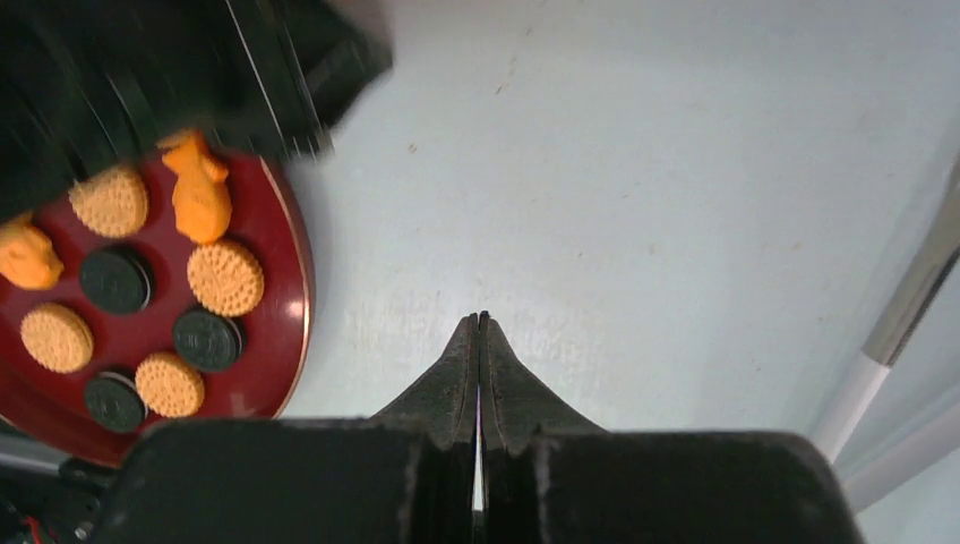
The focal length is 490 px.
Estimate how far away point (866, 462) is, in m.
0.297
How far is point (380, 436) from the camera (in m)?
0.033
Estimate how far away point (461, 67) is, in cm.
25.4
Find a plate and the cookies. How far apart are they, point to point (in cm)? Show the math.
Plate: pixel (289, 329), depth ≈ 31.4 cm
Cookies: pixel (226, 277), depth ≈ 29.7 cm
Difference across the image ≈ 4.6 cm
Depth difference = 31.4 − 29.7 = 1.7 cm
Total distance = √(difference across the image² + depth difference²) = √(4.6² + 1.7²) = 4.9 cm
